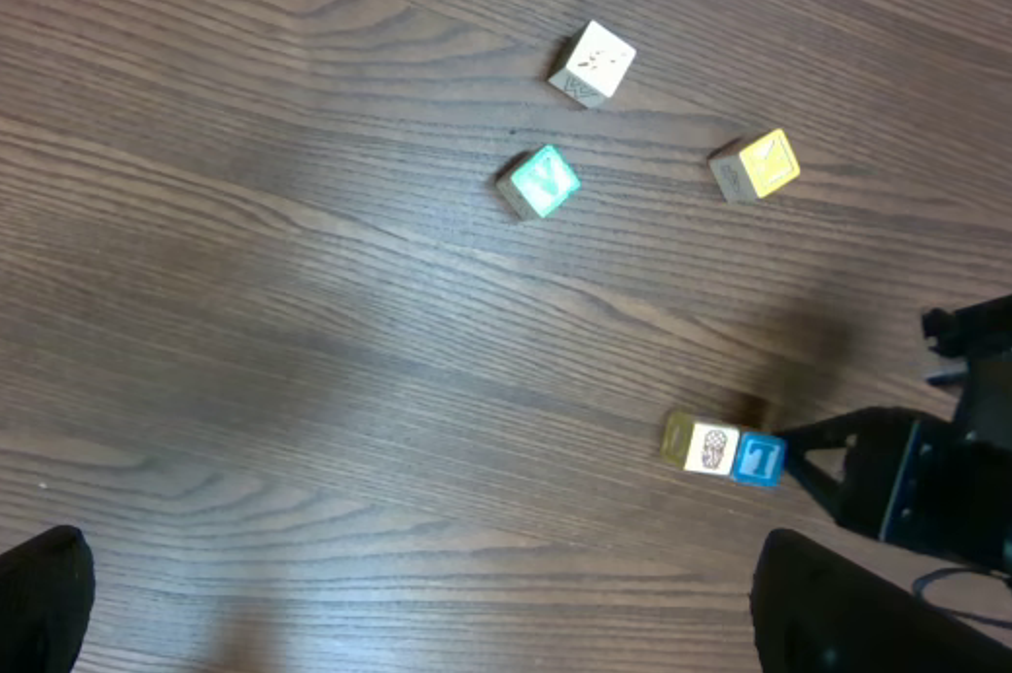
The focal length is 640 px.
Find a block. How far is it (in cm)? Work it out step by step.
Location: (594, 63)
Edge pixels: (567, 49), (619, 83)
Span in the image = √((619 - 567)² + (83 - 49)²) = 62 px
True span ≈ 3.4 cm
Distance from the camera = focal length × true span / span in the image = 640 × 3.4 / 62 = 35.1 cm
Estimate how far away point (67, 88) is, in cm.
32.9
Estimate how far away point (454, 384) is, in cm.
38.1
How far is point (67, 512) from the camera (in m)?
0.358
